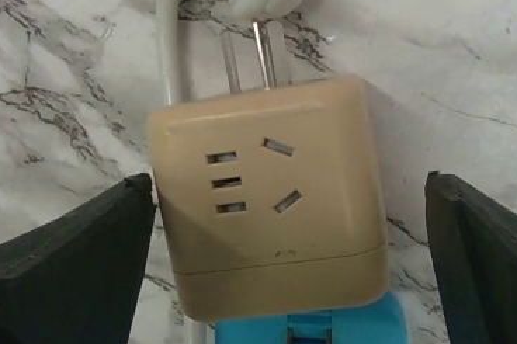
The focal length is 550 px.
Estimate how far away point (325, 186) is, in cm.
13.6
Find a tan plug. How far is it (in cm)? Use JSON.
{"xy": [267, 172], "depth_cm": 13.6}
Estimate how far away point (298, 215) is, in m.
0.137
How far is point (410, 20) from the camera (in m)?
0.183
